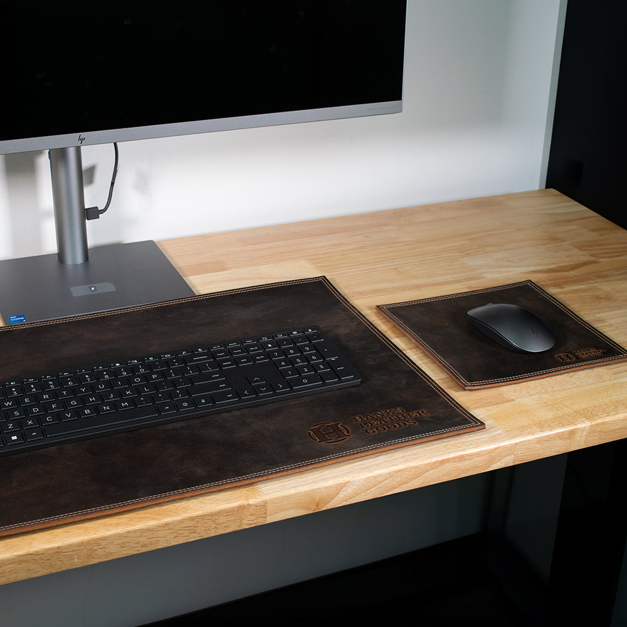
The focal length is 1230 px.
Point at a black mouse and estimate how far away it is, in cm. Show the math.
Location: (512, 327)
Endpoints: (469, 310), (554, 343)
Size in pixels = √((554 − 469)² + (343 − 310)²) = 91 px
Physical size ≈ 10.3 cm
Depth = focal length × physical size ÷ size in pixels = 1230 × 10.3 ÷ 91 = 139.2 cm
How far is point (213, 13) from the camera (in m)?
1.410
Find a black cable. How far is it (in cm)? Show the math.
Location: (95, 210)
Endpoints: (94, 219), (116, 143)
Size in pixels = √((116 − 94)² + (219 − 143)²) = 79 px
Physical size ≈ 10.0 cm
Depth = focal length × physical size ÷ size in pixels = 1230 × 10.0 ÷ 79 = 155.7 cm
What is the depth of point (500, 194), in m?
1.892
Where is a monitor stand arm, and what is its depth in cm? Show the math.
Location: (69, 205)
Endpoints: (65, 148), (74, 264)
Size in pixels = √((74 − 65)² + (264 − 148)²) = 116 px
Physical size ≈ 14.1 cm
Depth = focal length × physical size ÷ size in pixels = 1230 × 14.1 ÷ 116 = 149.5 cm
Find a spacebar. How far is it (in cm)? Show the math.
Location: (101, 421)
Endpoints: (46, 432), (157, 410)
Size in pixels = √((157 − 46)² + (432 − 410)²) = 113 px
Physical size ≈ 11.2 cm
Depth = focal length × physical size ÷ size in pixels = 1230 × 11.2 ÷ 113 = 121.9 cm
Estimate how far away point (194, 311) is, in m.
1.450
